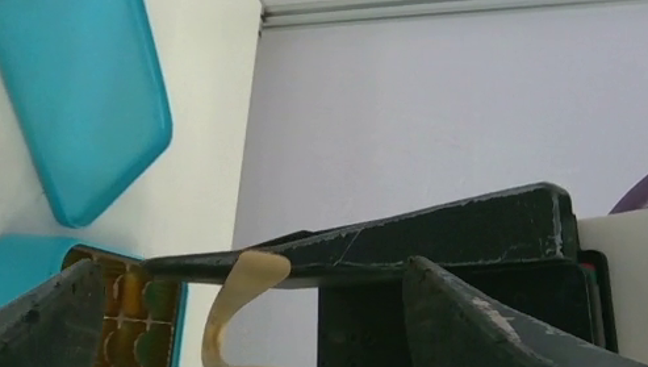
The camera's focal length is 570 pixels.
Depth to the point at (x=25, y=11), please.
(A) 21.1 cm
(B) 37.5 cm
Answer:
(B) 37.5 cm
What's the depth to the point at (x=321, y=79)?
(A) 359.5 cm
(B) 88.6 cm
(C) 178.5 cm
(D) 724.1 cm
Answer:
(B) 88.6 cm
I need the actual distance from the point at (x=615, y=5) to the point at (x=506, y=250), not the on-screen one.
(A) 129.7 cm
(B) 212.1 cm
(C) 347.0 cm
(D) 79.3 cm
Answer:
(D) 79.3 cm
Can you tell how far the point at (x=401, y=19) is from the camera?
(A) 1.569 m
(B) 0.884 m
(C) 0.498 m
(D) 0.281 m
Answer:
(B) 0.884 m
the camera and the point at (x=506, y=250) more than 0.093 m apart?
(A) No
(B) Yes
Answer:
(B) Yes
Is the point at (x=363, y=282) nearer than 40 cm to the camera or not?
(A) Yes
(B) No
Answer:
(A) Yes
